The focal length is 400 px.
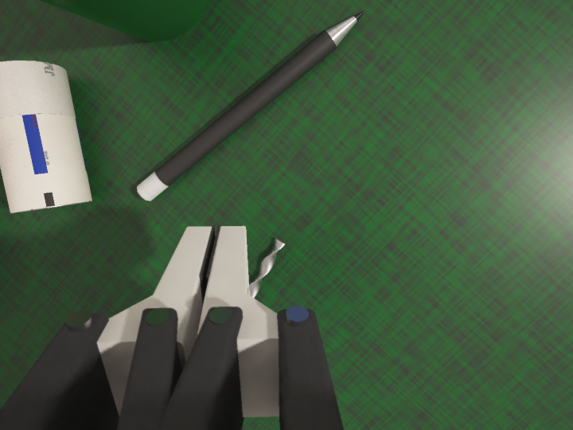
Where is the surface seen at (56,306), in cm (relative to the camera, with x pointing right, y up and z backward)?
(-11.9, -4.8, -20.9)

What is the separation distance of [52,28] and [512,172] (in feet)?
0.726

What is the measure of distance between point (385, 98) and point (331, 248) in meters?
0.072

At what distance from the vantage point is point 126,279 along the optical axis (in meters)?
0.202

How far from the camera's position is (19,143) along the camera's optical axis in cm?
16.6

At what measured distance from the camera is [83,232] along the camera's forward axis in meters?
0.202

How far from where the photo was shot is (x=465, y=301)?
0.600ft

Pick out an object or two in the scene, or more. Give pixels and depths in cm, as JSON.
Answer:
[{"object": "battery", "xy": [40, 138], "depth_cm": 16.8}, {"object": "pen", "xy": [246, 108], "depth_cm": 17.6}]

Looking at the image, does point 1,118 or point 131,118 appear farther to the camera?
point 131,118

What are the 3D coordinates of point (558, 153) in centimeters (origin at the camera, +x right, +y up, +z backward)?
(11.5, 2.6, -17.1)

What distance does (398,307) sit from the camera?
0.187m

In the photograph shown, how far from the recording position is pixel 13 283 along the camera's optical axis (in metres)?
0.210

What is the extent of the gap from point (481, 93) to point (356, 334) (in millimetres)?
121

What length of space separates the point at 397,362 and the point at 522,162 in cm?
10.6

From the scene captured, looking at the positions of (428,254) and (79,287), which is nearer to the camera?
(428,254)

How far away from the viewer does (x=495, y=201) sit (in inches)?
6.94

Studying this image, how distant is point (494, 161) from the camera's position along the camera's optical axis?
0.174m
